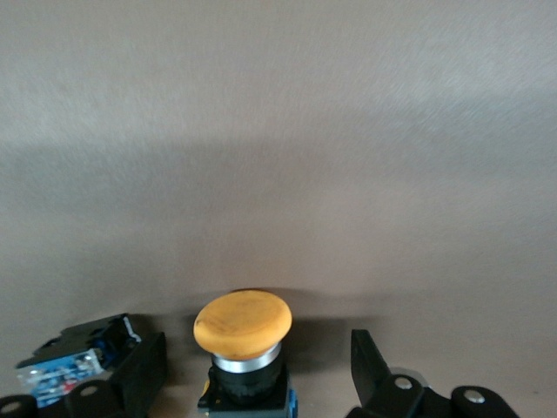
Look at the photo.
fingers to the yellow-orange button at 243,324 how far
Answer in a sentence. The separation between the fingertips and the yellow-orange button at 243,324 measures 4.0 cm.
